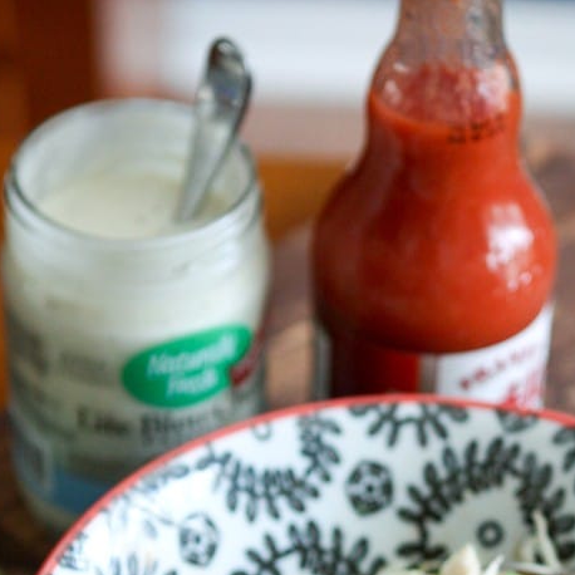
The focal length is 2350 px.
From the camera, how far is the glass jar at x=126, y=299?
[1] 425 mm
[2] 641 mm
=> [2]
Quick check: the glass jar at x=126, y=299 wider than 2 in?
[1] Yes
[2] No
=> [1]
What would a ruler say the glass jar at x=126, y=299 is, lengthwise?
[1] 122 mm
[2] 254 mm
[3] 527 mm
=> [1]
